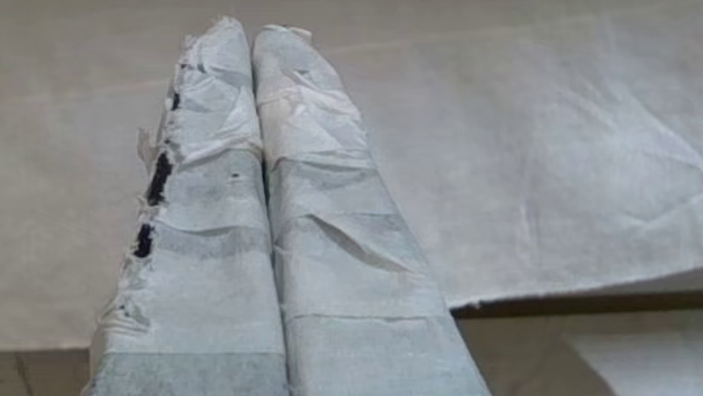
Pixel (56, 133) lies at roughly 42 cm from the camera.
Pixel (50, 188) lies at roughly 43 cm from the camera.
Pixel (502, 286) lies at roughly 51 cm from the camera.
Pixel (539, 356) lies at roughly 80 cm from the camera.
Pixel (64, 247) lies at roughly 45 cm from the camera.
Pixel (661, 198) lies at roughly 52 cm from the camera.
